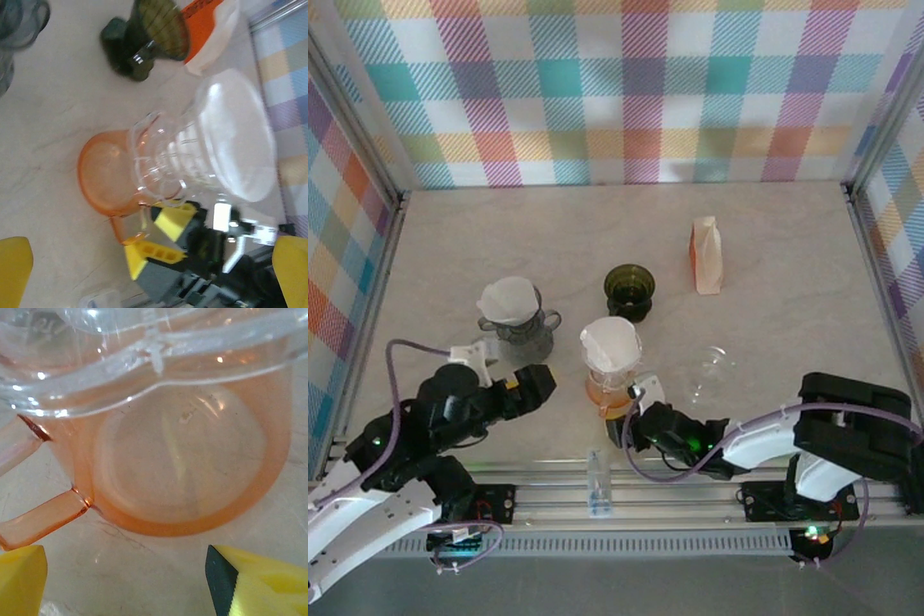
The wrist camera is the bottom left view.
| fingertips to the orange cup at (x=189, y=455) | 6.1 cm |
